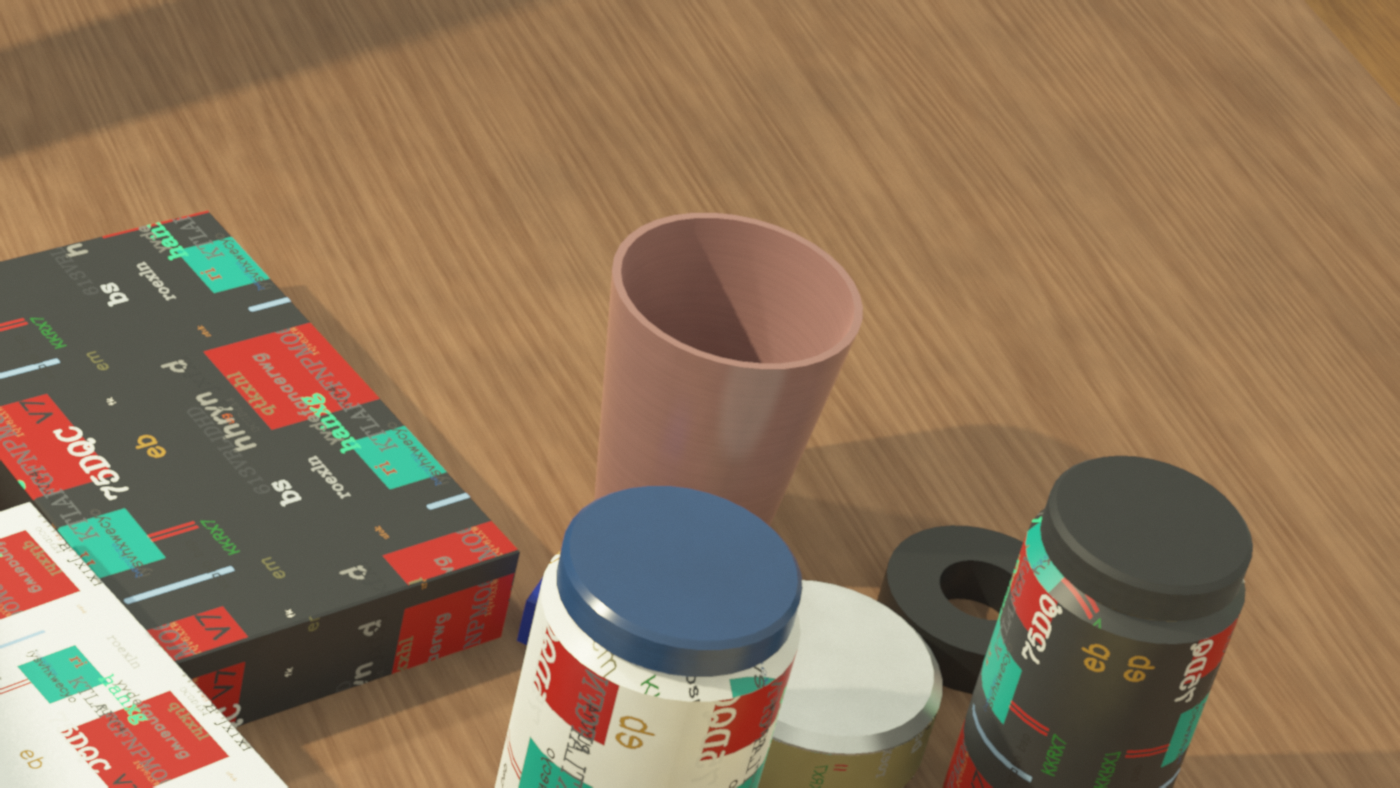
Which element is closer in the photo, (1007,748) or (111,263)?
(1007,748)

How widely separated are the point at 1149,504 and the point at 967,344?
30.2 centimetres

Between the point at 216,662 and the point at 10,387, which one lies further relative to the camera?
the point at 10,387

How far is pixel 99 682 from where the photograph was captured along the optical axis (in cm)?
112.4

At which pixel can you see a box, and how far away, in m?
(233, 472), 1.246 m

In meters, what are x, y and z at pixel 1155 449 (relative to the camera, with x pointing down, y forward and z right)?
(0.022, 1.431, 0.178)

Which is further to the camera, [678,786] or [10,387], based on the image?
[10,387]

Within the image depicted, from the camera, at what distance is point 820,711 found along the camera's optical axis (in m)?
1.220

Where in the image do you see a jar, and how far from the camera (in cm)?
(656, 648), 109.2 cm

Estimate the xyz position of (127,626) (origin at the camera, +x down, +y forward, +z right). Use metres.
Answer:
(0.073, 1.146, -0.179)

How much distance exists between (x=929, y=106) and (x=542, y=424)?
1.013 feet

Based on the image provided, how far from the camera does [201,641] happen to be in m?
1.178

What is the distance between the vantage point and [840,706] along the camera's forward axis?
4.015 feet

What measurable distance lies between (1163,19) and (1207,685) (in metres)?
0.586

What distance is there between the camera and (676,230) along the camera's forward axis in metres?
1.298

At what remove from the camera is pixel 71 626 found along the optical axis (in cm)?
114.1

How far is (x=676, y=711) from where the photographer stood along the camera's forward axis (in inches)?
43.40

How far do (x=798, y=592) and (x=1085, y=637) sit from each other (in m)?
0.096

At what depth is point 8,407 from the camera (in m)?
1.249
